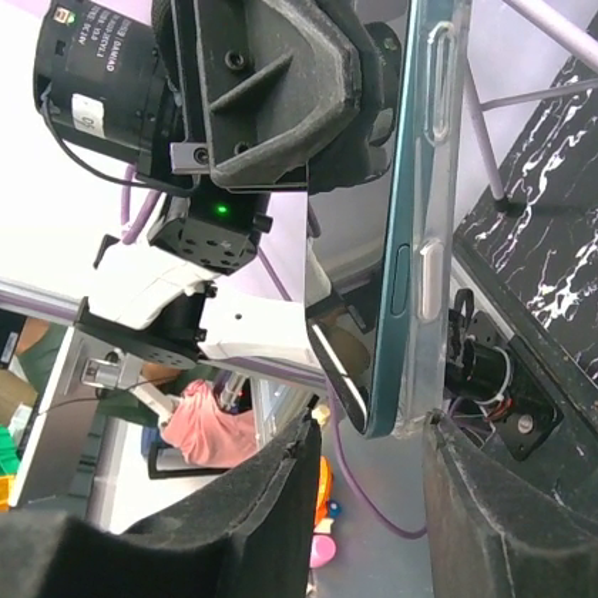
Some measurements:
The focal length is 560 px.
(1) Give the lateral move that would center the gripper on the phone.
Solution: 0.3 centimetres to the left.
(2) how far is the phone in front of gripper along the direction its pointing
Solution: 1.6 centimetres.
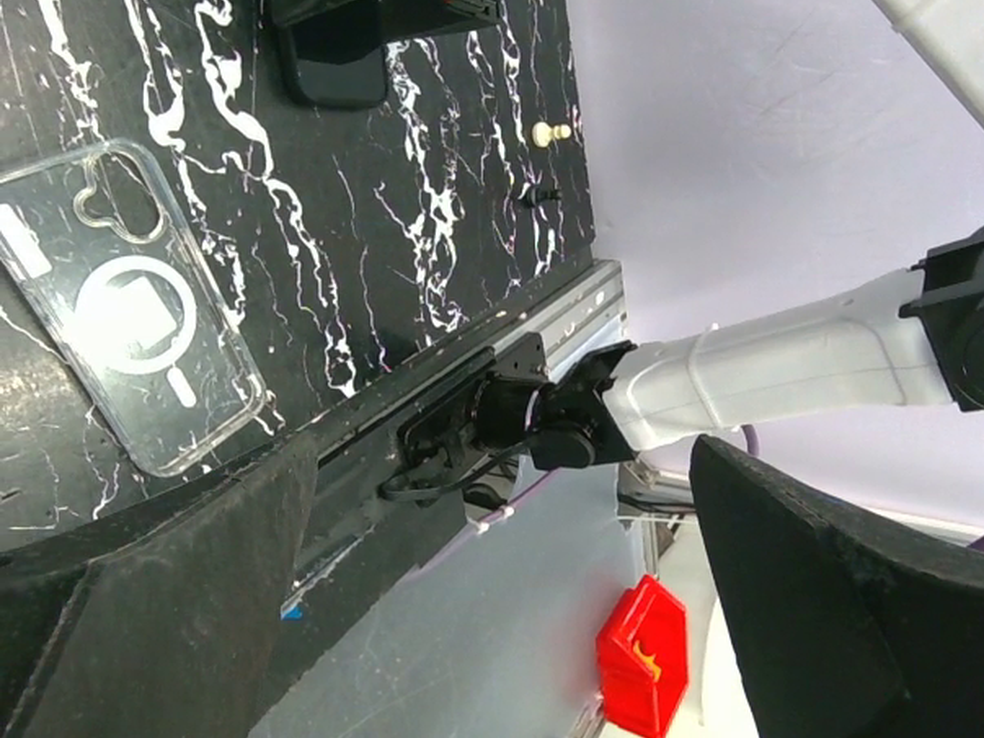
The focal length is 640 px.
(3) Give the lateral move that would center the gripper on the case.
Solution: 18.4 centimetres to the left.
(4) how far is the case in front of gripper along the direction its pointing
Solution: 14.2 centimetres.
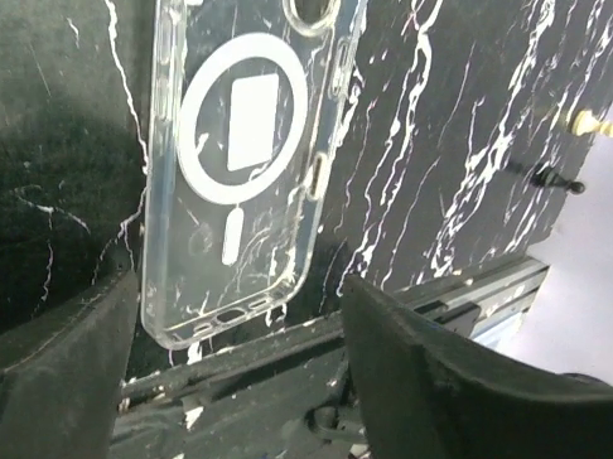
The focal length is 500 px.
(5) Give the lateral move that would center the gripper on the case.
Solution: 0.4 centimetres to the right.
(6) how far is the case in front of gripper along the direction its pointing
Solution: 5.5 centimetres.
